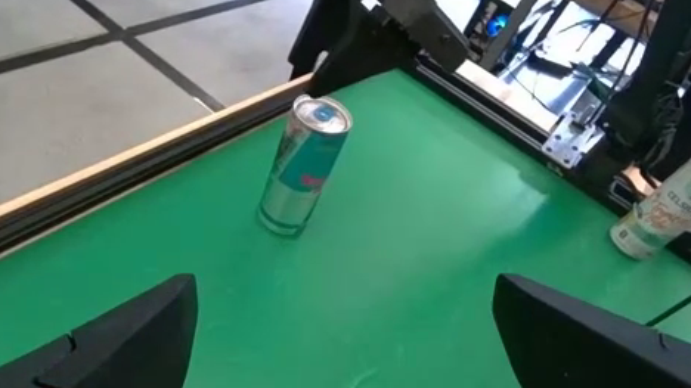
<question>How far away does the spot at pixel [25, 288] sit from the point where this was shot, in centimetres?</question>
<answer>34.3 centimetres</answer>
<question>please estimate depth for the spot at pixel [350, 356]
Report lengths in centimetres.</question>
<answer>40.7 centimetres</answer>
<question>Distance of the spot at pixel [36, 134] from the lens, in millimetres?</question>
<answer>1466 millimetres</answer>
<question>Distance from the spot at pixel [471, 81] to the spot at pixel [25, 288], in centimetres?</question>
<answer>72.4 centimetres</answer>
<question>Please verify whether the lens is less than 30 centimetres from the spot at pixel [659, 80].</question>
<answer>No</answer>
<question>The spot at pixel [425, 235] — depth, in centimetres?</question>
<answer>55.1 centimetres</answer>
